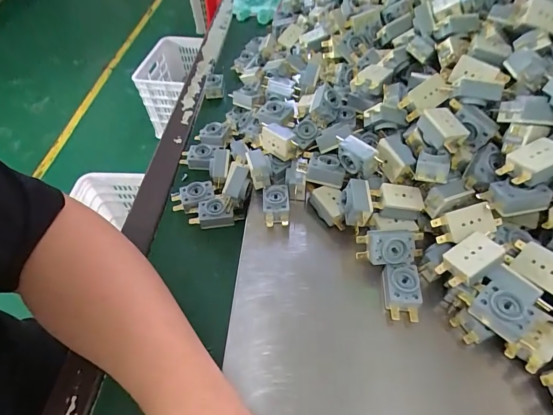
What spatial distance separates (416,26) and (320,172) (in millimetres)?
223

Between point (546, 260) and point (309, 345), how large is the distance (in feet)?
0.629

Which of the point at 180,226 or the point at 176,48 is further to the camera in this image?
the point at 176,48

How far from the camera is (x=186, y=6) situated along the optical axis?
2.302 metres

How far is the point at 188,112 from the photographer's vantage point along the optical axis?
51.2 cm

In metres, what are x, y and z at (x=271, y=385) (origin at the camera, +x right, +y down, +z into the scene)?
(-0.004, 0.133, 0.259)

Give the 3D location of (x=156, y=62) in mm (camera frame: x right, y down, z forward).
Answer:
(-560, -680, 1623)

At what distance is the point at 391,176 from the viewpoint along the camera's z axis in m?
0.329

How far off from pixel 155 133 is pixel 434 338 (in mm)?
1702

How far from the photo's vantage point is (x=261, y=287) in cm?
31.1

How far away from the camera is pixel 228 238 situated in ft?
1.230

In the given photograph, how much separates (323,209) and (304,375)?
151 millimetres

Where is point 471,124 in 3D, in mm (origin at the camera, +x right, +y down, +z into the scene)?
(173, -74, 307)

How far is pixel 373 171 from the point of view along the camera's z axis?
33.2 centimetres

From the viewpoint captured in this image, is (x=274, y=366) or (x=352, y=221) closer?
(x=274, y=366)

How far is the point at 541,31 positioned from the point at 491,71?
0.056 meters

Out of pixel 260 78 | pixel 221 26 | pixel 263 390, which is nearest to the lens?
pixel 263 390

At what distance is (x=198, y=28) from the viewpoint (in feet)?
7.356

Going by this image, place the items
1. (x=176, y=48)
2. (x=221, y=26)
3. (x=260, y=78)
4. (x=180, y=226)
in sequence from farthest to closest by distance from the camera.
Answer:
(x=176, y=48) > (x=221, y=26) > (x=260, y=78) > (x=180, y=226)

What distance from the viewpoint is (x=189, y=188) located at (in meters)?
0.391

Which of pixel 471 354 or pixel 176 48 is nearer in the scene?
pixel 471 354

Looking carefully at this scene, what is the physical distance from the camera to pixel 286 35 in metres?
0.564

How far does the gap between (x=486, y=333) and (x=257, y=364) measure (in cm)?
17.8
